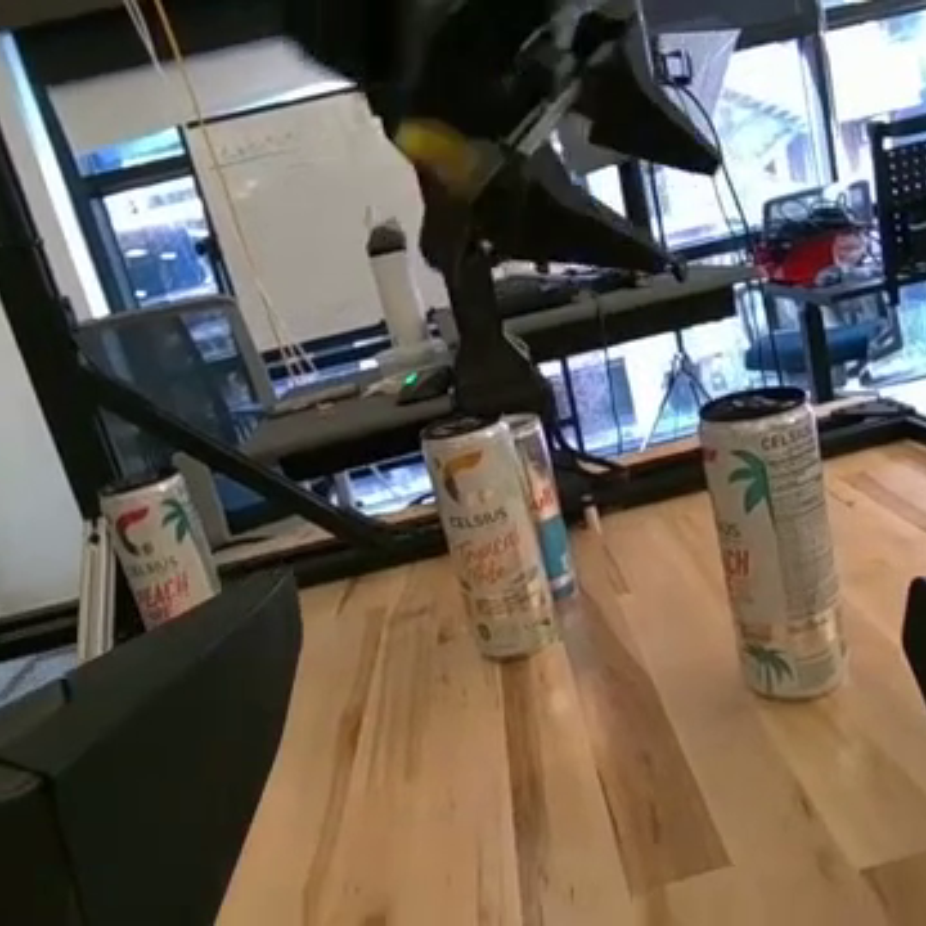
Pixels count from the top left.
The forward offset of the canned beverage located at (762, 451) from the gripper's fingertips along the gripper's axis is 27.6 centimeters.
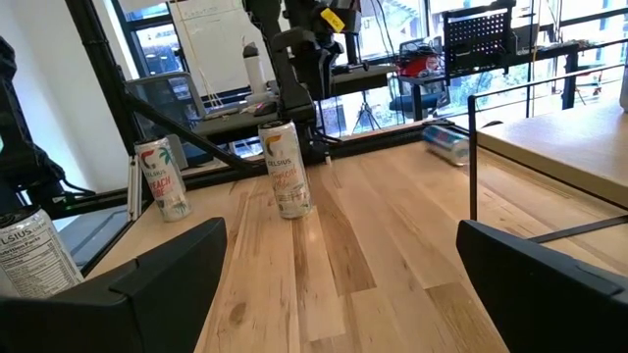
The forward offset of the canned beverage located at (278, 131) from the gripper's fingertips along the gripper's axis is 38.1 centimeters.
